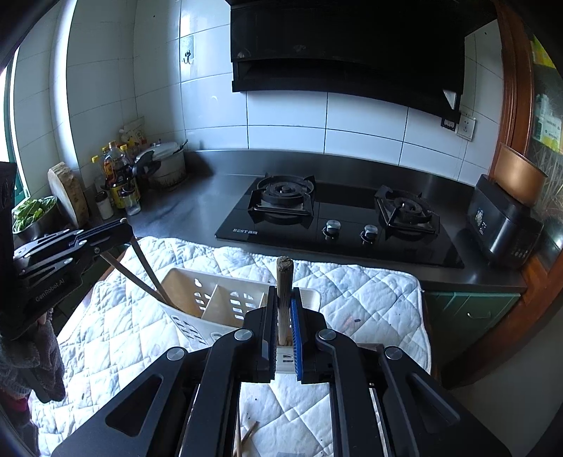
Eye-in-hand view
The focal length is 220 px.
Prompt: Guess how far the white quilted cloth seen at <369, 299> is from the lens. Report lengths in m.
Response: 0.386 m

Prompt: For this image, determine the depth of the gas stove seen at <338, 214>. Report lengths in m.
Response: 0.673 m

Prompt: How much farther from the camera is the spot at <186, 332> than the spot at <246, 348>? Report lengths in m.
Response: 0.189 m

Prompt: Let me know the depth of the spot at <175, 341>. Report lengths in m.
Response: 0.314 m

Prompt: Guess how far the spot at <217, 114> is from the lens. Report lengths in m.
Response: 0.809 m

